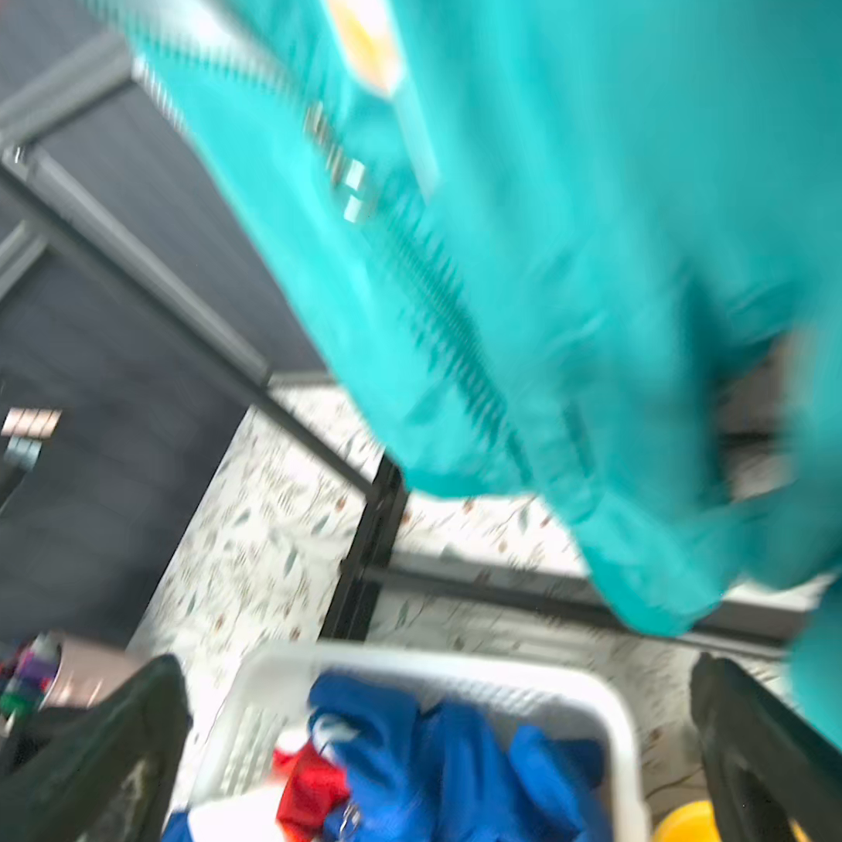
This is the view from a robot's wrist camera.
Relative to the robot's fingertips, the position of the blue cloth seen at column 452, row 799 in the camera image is lower.
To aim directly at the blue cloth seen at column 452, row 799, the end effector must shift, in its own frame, down.
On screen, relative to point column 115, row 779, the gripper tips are higher.
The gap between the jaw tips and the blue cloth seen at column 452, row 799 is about 30.8 cm.
